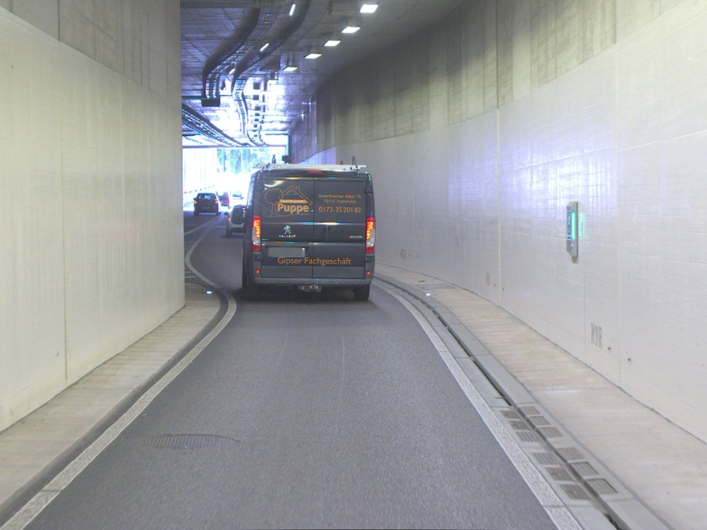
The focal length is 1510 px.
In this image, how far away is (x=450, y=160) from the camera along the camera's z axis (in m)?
30.3

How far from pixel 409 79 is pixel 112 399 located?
75.9ft

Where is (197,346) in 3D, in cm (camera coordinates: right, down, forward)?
(-180, 93, 1748)

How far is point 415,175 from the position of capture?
34.3m

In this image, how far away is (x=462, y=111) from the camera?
2910 centimetres

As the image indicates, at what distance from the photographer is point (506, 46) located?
920 inches

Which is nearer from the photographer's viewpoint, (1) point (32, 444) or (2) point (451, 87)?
(1) point (32, 444)

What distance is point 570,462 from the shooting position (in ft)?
32.5

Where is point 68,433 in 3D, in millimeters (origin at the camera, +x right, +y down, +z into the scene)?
(-2032, 1188, 10792)

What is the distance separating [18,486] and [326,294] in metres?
15.0

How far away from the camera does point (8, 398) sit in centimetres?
1073

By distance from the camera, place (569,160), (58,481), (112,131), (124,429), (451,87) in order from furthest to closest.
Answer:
(451,87)
(569,160)
(112,131)
(124,429)
(58,481)

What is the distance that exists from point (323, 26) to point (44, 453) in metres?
20.4

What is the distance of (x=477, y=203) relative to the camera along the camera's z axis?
2710cm

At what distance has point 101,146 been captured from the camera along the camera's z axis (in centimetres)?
1467

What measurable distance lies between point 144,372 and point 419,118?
19903mm

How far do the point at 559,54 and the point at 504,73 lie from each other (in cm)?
615

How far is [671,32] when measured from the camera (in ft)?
37.5

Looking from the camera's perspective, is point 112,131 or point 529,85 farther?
point 529,85

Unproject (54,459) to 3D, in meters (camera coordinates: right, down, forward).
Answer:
(-1.92, 1.24, 9.76)

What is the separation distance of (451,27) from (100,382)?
1755 centimetres

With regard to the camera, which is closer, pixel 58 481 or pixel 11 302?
pixel 58 481

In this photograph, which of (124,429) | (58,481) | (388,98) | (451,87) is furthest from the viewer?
(388,98)
